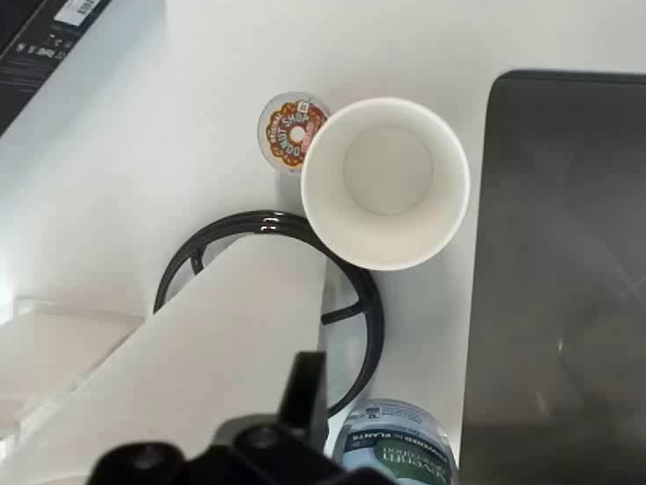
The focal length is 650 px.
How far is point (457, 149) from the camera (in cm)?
33.9
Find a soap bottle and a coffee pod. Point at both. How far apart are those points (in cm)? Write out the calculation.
Soap bottle: at (400, 458), depth: about 40.6 cm
Coffee pod: at (291, 131), depth: about 40.1 cm
Difference in the image plane: about 21.5 cm
Depth difference = 40.6 - 40.1 = 0.5 cm
Distance = sqrt(difference in the image plane^2 + depth difference^2) = sqrt(21.5^2 + 0.5^2) = 21.5 cm
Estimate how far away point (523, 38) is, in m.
0.426
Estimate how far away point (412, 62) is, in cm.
43.1
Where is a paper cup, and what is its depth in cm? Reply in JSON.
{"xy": [386, 185], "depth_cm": 44.8}
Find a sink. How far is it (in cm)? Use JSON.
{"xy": [601, 212], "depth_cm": 63.1}
